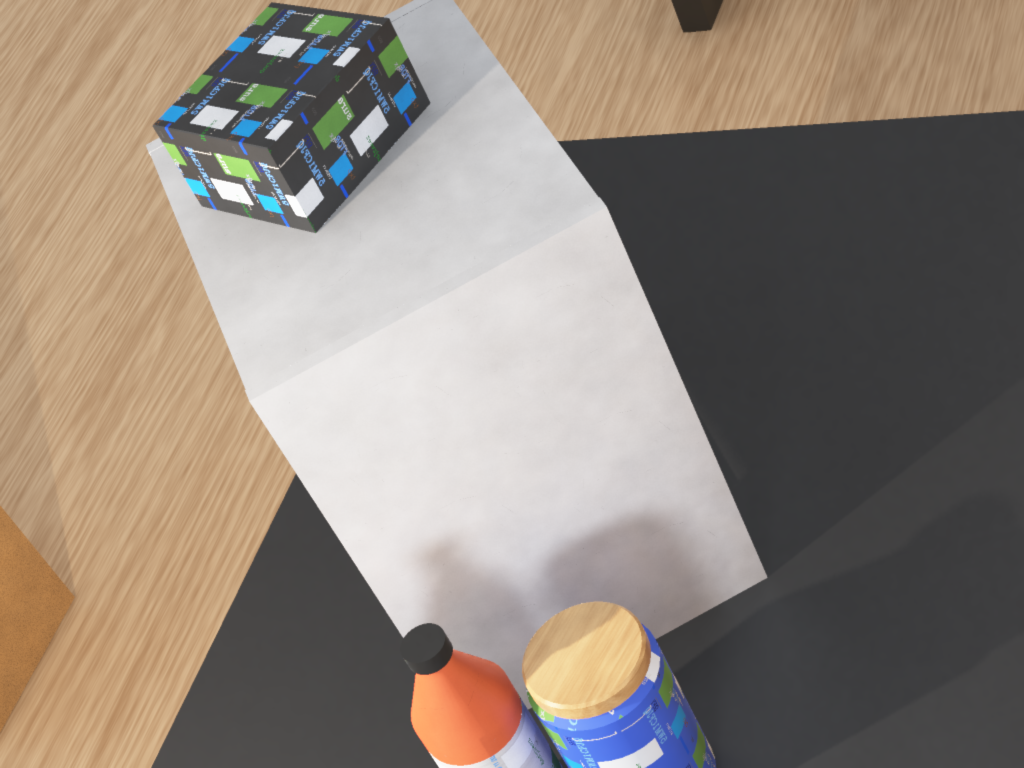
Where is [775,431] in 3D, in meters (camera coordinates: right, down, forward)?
(0.203, 0.037, 1.540)

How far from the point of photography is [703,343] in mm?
1636

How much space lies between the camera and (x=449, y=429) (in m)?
1.262

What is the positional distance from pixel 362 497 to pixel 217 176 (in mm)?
235

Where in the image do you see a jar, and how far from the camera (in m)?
(610,693), 1.226 m

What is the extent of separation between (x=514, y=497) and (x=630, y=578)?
0.130 m

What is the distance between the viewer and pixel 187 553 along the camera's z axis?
2.633 meters

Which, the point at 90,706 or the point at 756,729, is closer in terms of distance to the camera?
the point at 756,729

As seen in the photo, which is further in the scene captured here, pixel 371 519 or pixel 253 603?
pixel 253 603

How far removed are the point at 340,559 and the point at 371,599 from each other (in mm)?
59

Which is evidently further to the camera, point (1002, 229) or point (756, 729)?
point (1002, 229)

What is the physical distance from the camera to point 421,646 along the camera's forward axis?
4.024 ft

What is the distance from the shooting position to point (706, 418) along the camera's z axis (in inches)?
62.04

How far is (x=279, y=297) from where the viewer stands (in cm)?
125.9

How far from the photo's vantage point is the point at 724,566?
1.421m

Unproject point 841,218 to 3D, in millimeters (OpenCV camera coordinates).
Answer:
(278, -139, 1681)

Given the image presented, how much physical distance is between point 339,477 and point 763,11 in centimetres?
192.5

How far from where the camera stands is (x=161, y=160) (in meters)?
1.421
